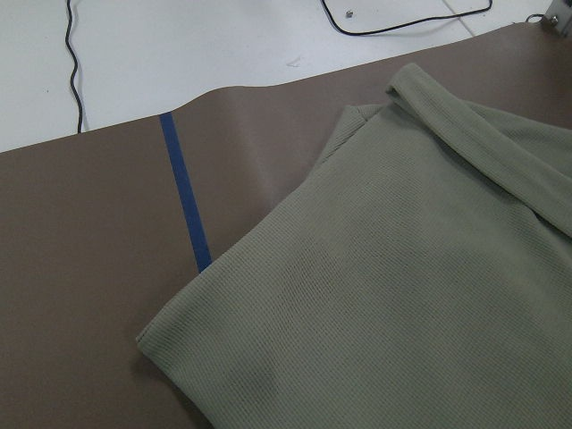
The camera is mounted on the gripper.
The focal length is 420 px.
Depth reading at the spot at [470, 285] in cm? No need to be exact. Around 27 cm
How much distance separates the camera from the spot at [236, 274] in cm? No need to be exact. Around 26 cm
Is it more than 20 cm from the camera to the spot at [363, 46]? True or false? True
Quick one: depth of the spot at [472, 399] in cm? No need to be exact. Around 24 cm
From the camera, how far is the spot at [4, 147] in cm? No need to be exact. Around 46 cm
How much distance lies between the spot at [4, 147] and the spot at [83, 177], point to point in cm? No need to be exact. Around 22 cm
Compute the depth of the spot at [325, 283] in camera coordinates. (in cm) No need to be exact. Around 27 cm
